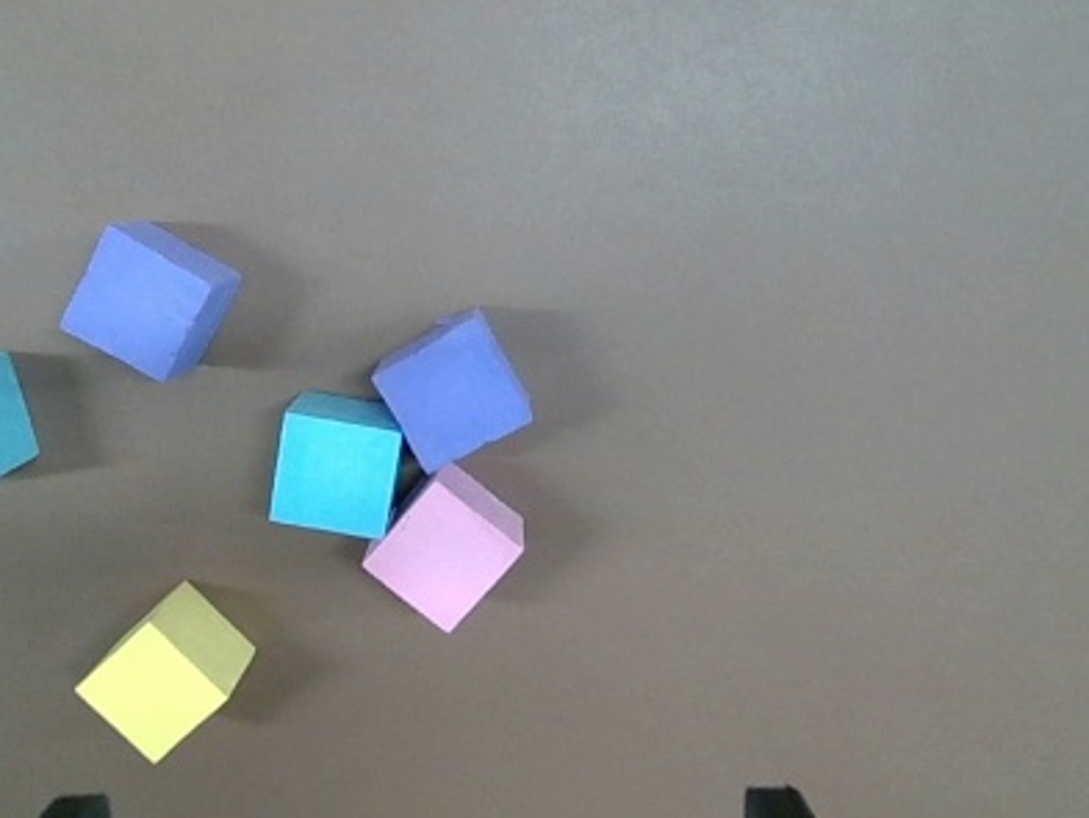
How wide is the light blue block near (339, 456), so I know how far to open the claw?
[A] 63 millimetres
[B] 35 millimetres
A
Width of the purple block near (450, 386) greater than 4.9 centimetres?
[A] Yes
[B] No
A
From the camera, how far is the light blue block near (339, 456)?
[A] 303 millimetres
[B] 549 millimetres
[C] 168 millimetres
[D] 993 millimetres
B
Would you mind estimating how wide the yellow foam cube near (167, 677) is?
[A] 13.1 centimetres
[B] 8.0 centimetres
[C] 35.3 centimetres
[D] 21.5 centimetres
B
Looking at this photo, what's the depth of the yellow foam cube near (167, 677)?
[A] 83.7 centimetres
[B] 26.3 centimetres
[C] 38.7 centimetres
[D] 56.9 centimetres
D
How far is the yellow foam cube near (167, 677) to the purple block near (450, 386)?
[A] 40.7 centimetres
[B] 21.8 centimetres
B
